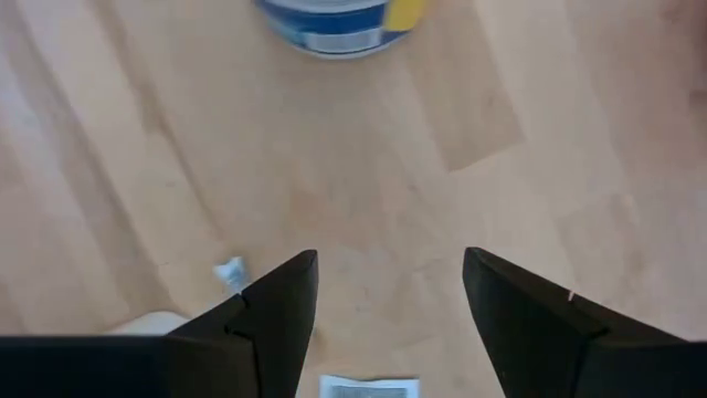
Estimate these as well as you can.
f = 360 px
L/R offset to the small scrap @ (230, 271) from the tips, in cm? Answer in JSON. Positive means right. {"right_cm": -8.6}
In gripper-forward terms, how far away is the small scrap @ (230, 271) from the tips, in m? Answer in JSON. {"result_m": 0.092}
